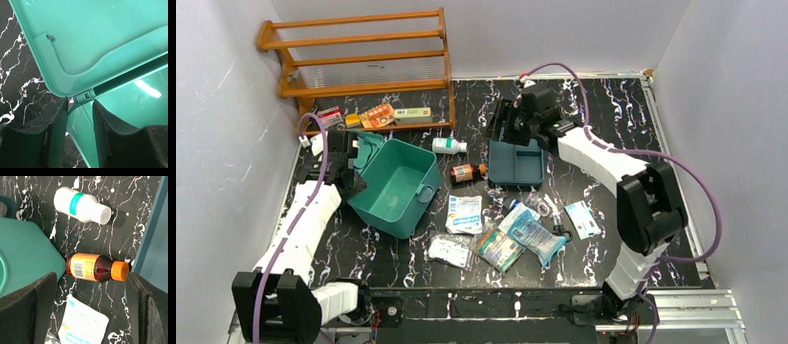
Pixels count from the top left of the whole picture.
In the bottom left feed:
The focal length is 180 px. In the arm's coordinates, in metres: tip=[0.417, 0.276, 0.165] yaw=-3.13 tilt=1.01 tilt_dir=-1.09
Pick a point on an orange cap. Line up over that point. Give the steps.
Orange cap: at (120, 271)
Where the gripper would land: (150, 264)
Error right in the picture ≈ -0.032 m
Error up in the picture ≈ -0.010 m
Picture right, in the arm's axes = (cos(yaw), sin(yaw)) = (cos(-3.13), sin(-3.13)) = (-1.000, -0.012)
Picture up, in the arm's axes = (-sin(yaw), cos(yaw)) = (0.012, -1.000)
Move = error right · picture right + error up · picture up = -0.032 · (-1.000, -0.012) + (-0.010) · (0.012, -1.000) = (0.032, 0.010) m
New position = tip + move = (0.417, 0.276) + (0.032, 0.010) = (0.449, 0.286) m
Distance to move = √(0.032² + 0.010²) = 0.034 m
Already lined up (within 0.02 m)? 0.034 ≥ 0.02, so no
